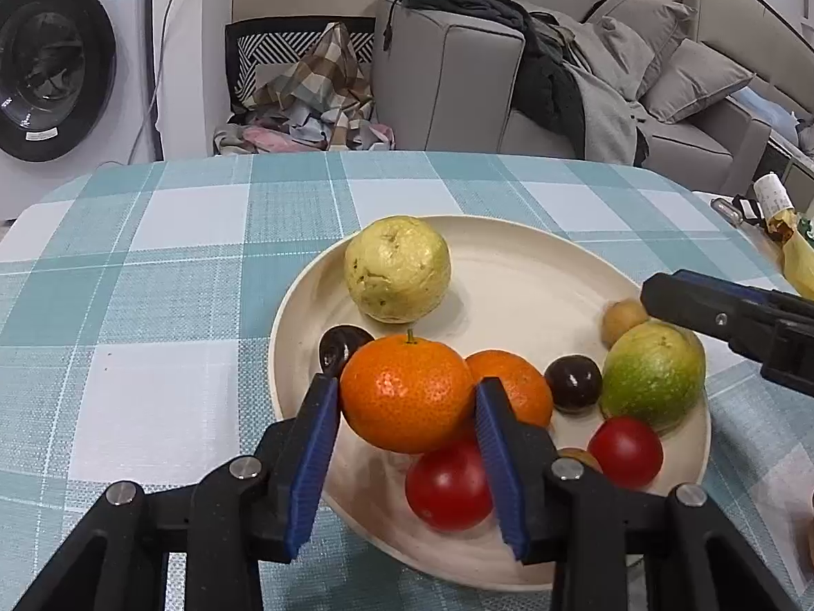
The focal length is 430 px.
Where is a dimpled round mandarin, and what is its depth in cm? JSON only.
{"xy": [407, 392], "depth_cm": 11.3}
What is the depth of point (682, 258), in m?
0.313
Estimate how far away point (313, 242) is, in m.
0.258
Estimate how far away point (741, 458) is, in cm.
16.4
